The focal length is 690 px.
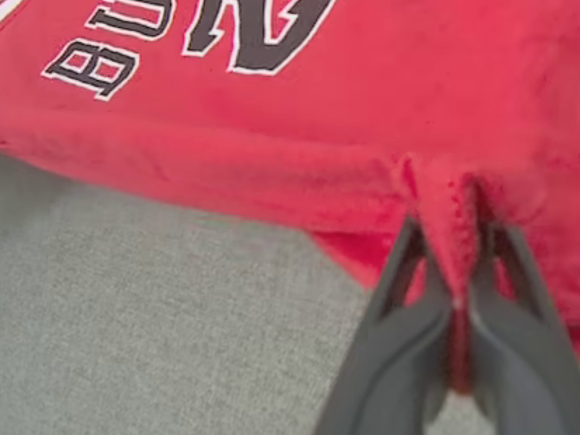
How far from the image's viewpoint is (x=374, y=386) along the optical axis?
73mm

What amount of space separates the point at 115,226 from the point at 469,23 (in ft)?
0.543

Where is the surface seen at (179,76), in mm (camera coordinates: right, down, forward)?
(-42, -56, 282)

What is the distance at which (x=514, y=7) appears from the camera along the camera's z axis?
0.191 m

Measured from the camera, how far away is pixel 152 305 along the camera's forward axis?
271mm

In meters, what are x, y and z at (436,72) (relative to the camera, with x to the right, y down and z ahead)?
(0.044, -0.044, 0.203)

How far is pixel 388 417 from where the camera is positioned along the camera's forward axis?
0.229 feet

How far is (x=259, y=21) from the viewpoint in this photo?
26.8 centimetres

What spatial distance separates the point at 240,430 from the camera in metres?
0.229

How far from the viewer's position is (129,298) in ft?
0.922

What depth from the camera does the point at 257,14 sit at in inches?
10.60

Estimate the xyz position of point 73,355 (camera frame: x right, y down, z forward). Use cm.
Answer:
(-8.1, 5.3, 29.6)

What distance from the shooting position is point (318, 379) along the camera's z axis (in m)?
0.213
